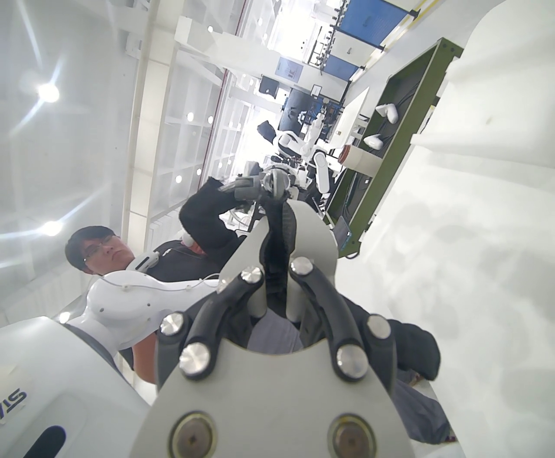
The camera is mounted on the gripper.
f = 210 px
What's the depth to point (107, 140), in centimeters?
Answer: Approx. 363.7 centimeters
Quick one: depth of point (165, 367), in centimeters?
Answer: Approx. 6.1 centimeters
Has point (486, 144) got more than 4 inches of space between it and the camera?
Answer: Yes
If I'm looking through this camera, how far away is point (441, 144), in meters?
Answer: Approx. 0.342 meters
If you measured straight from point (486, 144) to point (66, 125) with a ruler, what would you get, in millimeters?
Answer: Approx. 4566 millimeters
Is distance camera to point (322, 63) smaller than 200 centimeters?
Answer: No
